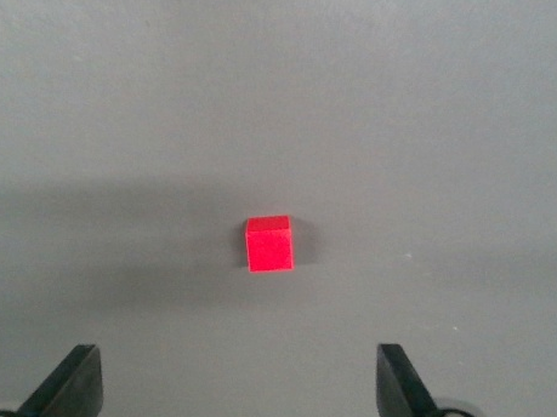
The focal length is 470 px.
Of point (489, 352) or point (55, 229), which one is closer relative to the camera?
point (55, 229)

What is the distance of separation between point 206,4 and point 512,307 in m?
0.371

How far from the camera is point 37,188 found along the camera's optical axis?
0.390 meters

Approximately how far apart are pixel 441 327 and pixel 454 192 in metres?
0.129

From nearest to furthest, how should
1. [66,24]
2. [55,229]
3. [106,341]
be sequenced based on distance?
[66,24] → [55,229] → [106,341]

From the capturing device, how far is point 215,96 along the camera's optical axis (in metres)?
0.372

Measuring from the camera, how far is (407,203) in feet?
1.320

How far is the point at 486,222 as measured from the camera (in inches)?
16.11

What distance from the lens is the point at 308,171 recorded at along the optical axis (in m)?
0.392

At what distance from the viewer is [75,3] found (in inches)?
13.70

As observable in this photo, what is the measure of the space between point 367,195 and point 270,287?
11.8 cm

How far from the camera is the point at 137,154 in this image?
384 millimetres

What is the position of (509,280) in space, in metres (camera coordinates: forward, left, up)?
(0.426, -0.205, -0.064)

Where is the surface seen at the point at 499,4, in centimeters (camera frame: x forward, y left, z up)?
(35.7, -16.8, 15.6)

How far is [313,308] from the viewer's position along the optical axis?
43.0 centimetres

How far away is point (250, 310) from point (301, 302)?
0.154 feet

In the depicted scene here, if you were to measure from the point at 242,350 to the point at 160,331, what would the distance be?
7.8cm

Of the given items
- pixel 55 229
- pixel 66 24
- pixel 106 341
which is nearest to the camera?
pixel 66 24

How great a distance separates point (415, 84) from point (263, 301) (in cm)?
22.6

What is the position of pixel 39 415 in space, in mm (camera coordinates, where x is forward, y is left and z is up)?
(113, 59, -51)

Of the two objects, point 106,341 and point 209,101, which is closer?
point 209,101

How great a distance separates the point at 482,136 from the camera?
15.23 inches

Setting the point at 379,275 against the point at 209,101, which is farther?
the point at 379,275
